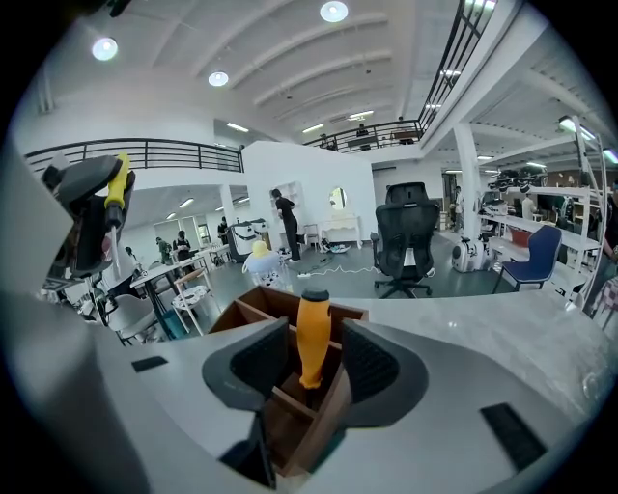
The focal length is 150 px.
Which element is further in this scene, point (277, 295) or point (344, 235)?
point (344, 235)

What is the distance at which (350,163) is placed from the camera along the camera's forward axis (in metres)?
3.259

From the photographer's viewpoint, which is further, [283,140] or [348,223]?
[283,140]

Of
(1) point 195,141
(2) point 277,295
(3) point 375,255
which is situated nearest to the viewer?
(2) point 277,295

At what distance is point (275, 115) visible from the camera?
5332mm

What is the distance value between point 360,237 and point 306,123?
7156mm

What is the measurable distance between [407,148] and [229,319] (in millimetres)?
5721

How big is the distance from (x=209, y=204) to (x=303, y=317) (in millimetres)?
7154

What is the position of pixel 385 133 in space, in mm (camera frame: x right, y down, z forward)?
(2607, -4103, 4032)

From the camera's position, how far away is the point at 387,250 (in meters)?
1.248

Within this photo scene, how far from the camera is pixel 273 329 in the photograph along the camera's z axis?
0.082 meters

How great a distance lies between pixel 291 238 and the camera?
3123mm

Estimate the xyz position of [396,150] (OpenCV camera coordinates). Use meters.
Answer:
(2.705, -3.160, 3.772)

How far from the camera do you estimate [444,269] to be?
1769mm

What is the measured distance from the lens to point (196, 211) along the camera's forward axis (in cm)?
549.1

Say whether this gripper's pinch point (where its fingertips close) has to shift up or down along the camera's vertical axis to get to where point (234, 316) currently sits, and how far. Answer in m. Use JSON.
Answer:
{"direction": "down", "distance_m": 0.057}

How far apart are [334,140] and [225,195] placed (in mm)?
4216

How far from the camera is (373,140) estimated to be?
13.484 ft

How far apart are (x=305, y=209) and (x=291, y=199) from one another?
55.0cm

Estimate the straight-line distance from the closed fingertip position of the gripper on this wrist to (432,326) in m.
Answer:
0.378

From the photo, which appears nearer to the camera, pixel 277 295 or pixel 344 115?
pixel 277 295

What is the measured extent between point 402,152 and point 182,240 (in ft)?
22.988

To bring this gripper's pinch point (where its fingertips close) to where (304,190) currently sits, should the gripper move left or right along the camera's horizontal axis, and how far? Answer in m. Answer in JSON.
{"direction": "left", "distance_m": 0.200}

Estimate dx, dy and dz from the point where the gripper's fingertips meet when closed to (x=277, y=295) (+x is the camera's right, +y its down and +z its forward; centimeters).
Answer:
(-5.2, 2.6, 13.1)

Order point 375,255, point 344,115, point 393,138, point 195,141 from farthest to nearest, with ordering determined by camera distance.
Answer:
point 344,115
point 393,138
point 195,141
point 375,255

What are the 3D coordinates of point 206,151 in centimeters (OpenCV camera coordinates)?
(-310.5, -285.2, 323.3)

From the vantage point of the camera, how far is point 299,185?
3.850 metres
